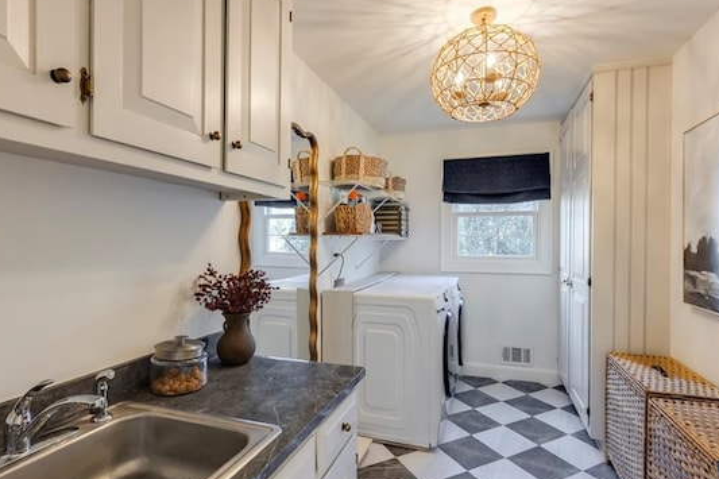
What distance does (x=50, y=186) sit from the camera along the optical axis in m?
0.95

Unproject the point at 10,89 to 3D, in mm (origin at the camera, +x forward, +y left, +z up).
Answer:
(613, 551, 236)

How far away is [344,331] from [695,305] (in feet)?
6.36

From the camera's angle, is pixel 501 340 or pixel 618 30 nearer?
pixel 618 30

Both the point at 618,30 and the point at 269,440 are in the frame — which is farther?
the point at 618,30

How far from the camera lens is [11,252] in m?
0.88

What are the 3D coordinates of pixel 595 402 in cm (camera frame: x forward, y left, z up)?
(232, -152, -105)

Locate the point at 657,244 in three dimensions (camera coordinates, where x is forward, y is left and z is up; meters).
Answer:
(2.22, -1.84, -0.03)

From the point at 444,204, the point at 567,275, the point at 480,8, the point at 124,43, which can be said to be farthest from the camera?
the point at 444,204

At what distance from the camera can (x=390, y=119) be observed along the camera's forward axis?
337 centimetres

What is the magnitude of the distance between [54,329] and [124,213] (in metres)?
0.36

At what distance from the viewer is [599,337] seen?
2.32 m

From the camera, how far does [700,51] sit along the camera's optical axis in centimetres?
189

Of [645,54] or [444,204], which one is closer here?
[645,54]

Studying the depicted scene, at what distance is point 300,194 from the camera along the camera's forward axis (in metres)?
2.17

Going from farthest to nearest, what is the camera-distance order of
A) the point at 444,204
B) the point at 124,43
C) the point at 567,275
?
the point at 444,204, the point at 567,275, the point at 124,43

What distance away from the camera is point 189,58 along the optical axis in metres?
0.98

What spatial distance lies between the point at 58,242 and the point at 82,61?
49 cm

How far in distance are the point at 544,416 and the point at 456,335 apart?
0.86 m

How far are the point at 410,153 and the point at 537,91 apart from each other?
136 cm

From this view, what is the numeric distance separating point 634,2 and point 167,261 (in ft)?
7.50

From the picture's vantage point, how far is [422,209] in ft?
12.4

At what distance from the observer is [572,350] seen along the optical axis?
9.12ft
